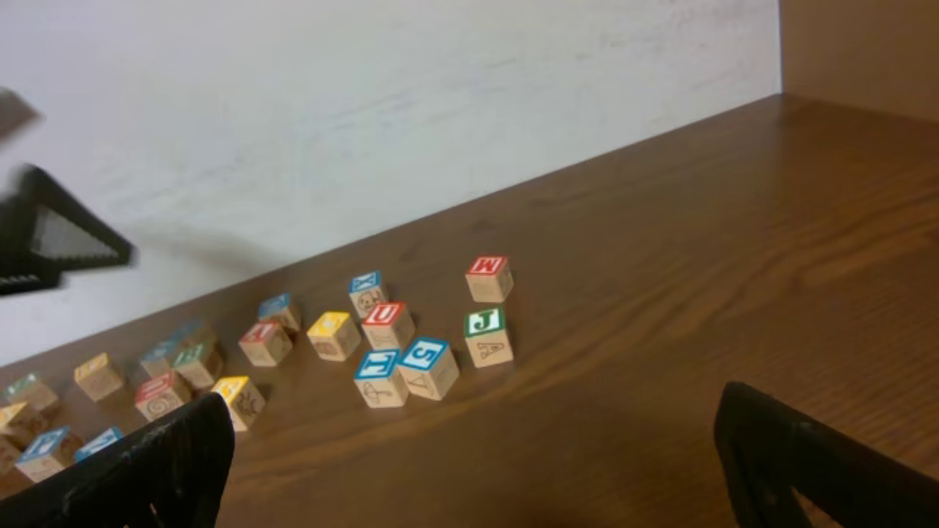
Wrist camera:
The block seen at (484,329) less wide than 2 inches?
Yep.
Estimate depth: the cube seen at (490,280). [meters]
0.410 meters.
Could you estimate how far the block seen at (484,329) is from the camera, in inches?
13.6 inches.
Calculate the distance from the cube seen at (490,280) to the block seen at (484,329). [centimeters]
7.2 centimeters.
